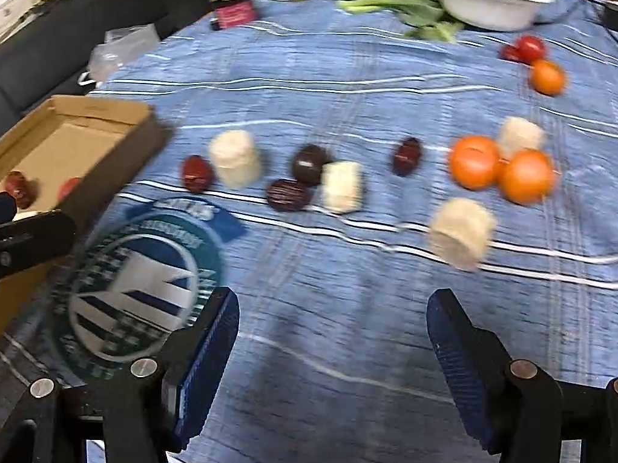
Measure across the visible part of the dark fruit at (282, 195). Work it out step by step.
Physical size ≈ 2.6 cm
Edge pixels: (266, 195), (311, 195)
Apparent size = 311 − 266 = 45 px
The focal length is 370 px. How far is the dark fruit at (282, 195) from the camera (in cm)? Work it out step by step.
Distance from the camera = focal length × physical size ÷ apparent size = 370 × 2.6 ÷ 45 = 21.4 cm
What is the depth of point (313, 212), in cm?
21.4
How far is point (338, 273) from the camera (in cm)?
18.1
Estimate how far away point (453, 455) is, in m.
0.111
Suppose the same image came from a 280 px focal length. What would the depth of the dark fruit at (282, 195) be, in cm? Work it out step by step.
Distance from the camera = focal length × physical size ÷ apparent size = 280 × 2.6 ÷ 45 = 16.2 cm
